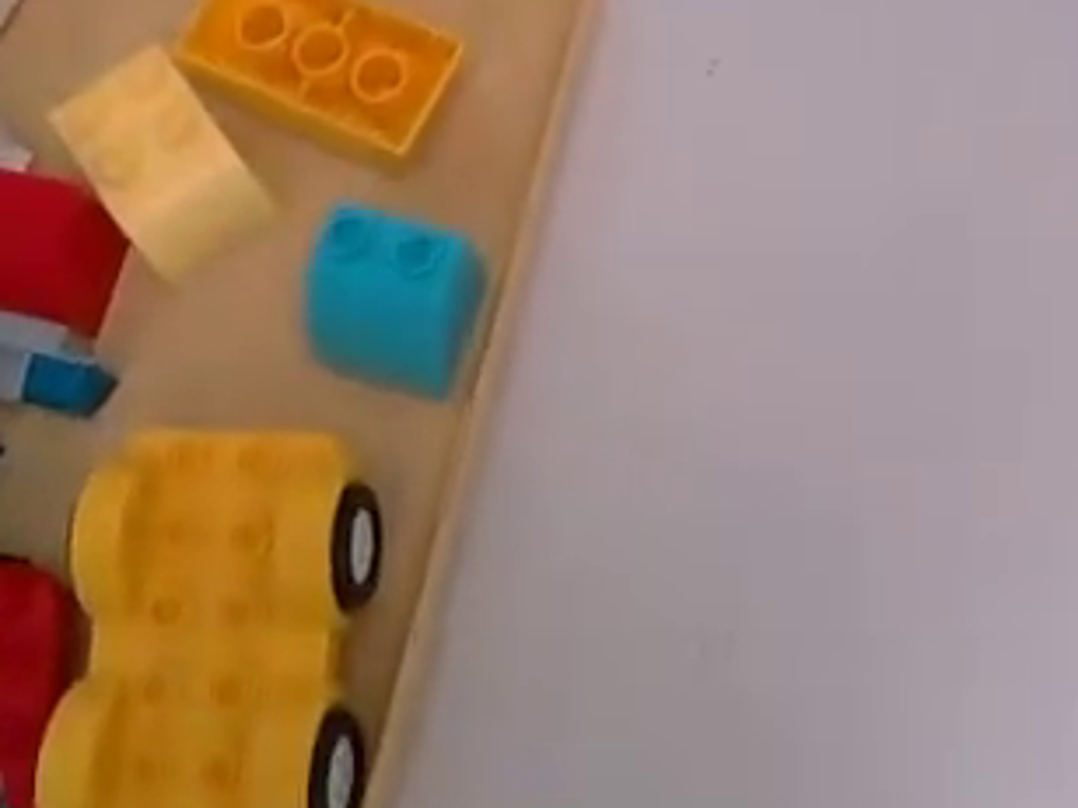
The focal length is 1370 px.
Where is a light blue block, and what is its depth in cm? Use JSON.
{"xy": [393, 288], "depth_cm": 29.7}
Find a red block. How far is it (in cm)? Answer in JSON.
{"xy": [26, 243], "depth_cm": 30.8}
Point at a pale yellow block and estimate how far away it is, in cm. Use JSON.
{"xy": [166, 173], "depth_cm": 31.7}
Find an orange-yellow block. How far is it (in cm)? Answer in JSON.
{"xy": [337, 68], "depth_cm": 32.2}
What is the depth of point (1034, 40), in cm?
33.5
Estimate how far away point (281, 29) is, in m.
0.332
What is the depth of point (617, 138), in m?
0.336
